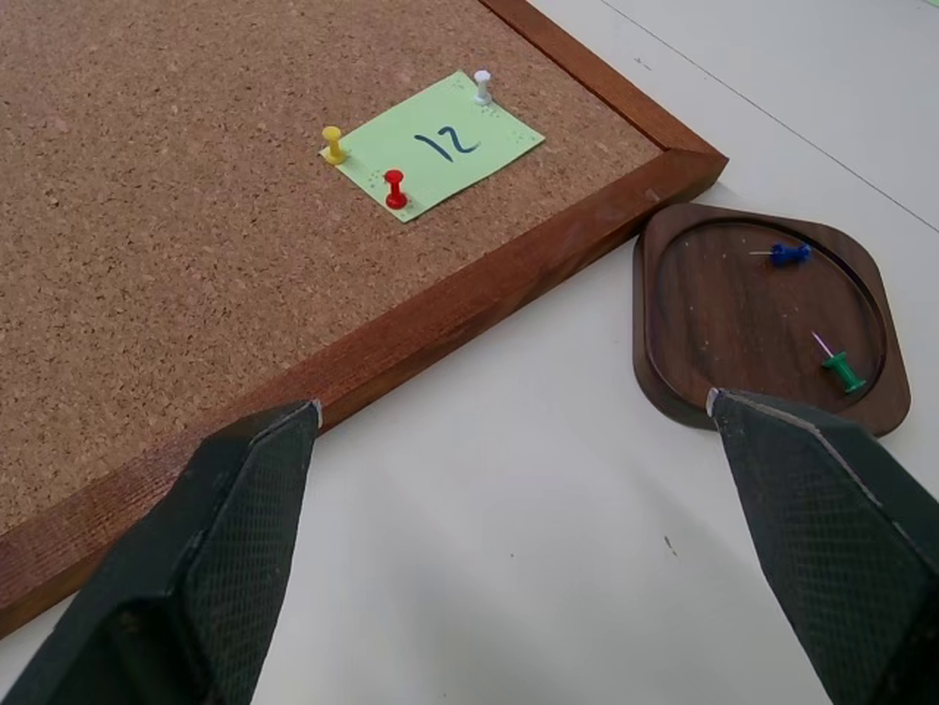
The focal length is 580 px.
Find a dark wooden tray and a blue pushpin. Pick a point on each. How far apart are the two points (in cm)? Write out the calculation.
Dark wooden tray: pixel (719, 310), depth ≈ 19.8 cm
Blue pushpin: pixel (791, 254), depth ≈ 20.9 cm
Offset in the image plane ≈ 3.8 cm
Depth offset = 20.9 − 19.8 = 1.1 cm
Total distance = √(offset in the image plane² + depth offset²) = √(3.8² + 1.1²) = 4.0 cm
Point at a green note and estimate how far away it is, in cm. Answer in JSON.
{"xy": [435, 144], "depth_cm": 22.4}
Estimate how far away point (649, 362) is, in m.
0.188
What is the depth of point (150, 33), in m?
0.245
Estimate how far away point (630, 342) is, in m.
0.201
